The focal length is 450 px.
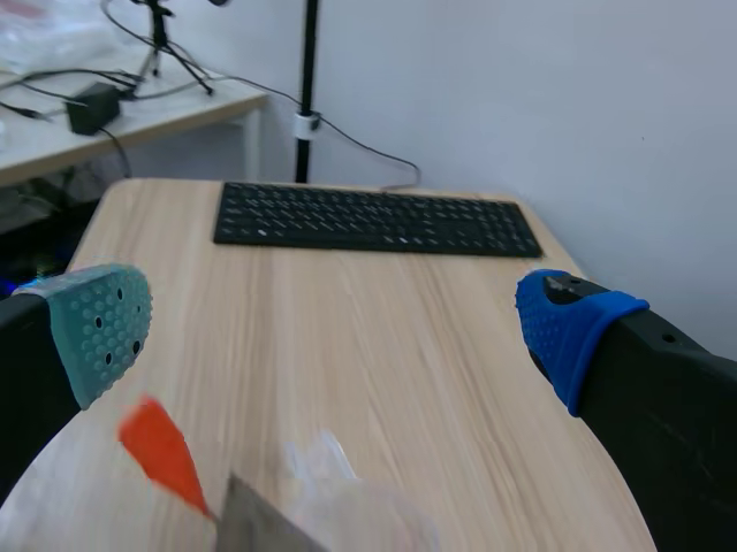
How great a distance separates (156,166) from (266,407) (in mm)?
816

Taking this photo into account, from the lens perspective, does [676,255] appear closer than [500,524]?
No

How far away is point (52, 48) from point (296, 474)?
0.89 metres

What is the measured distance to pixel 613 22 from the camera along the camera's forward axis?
0.55 metres

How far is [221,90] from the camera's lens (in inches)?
33.08

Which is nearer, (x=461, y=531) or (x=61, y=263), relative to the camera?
(x=461, y=531)

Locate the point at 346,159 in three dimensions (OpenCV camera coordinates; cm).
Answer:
(-5.6, -22.0, 86.8)

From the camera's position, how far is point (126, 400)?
352 millimetres

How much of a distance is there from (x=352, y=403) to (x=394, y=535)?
108mm

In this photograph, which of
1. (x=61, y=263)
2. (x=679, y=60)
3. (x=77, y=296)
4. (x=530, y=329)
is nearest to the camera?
(x=77, y=296)

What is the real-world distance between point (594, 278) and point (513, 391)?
38.7 cm

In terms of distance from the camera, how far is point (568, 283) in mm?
99

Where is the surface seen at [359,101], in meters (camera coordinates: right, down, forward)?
(-0.027, -0.303, 0.792)

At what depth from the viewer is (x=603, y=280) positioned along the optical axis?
71.1 cm

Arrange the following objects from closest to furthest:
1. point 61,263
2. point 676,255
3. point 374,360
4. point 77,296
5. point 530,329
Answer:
1. point 77,296
2. point 530,329
3. point 374,360
4. point 676,255
5. point 61,263

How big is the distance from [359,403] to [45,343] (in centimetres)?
32.3

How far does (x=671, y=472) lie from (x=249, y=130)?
93.7 centimetres

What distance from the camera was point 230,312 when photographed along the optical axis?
0.44 metres

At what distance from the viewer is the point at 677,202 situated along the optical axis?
0.61 metres

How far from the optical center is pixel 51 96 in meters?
0.71

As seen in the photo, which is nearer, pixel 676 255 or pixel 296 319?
pixel 296 319

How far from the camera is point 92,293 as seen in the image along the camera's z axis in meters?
0.09

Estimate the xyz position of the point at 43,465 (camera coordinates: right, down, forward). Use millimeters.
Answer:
(-228, 132, 306)
